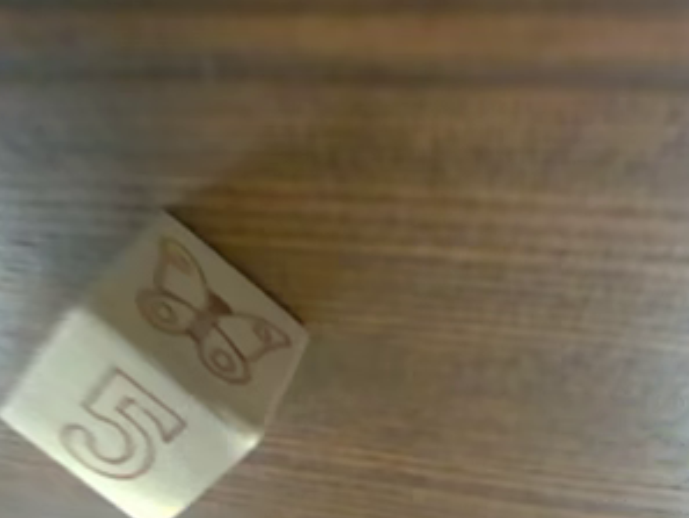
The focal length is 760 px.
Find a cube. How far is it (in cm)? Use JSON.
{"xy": [149, 391], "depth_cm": 10.4}
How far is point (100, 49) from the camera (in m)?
0.11
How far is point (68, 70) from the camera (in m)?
0.11
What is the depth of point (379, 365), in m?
0.13
